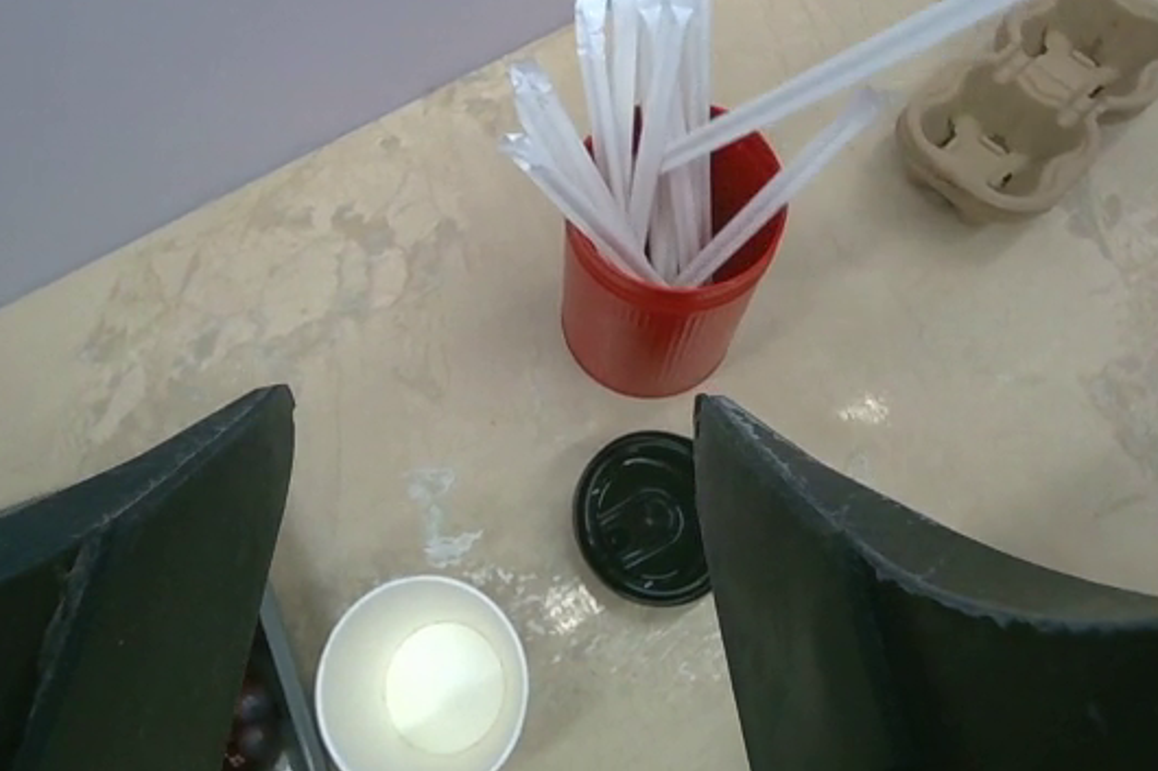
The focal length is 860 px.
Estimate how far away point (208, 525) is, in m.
0.11
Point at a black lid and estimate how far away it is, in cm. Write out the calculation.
Position in the image: (636, 494)
Edges: (627, 436), (648, 603)
Size in pixels = sqrt((648 - 627)^2 + (603 - 436)^2) = 168 px
Real size: about 8.4 cm
Distance = focal length * real size / size in pixels = 860 * 8.4 / 168 = 43.0 cm
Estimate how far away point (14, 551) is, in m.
0.08
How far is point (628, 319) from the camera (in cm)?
41.9
